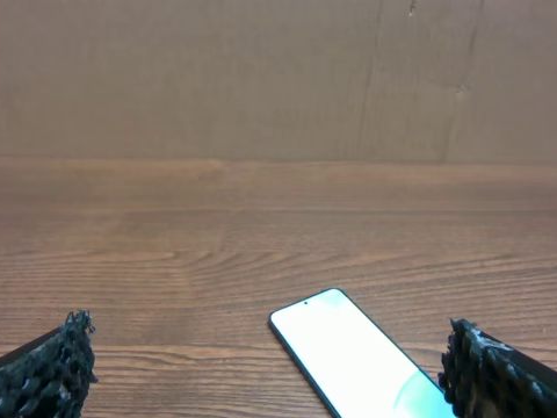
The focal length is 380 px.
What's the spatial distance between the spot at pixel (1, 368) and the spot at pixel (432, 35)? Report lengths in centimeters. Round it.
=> 61 centimeters.
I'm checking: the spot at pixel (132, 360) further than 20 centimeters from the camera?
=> Yes.
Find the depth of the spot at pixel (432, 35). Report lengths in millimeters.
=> 542 millimeters.
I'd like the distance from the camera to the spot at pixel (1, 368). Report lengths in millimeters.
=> 67 millimeters.
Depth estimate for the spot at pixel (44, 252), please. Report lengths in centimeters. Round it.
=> 39 centimeters.
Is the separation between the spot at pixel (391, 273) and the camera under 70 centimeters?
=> Yes.
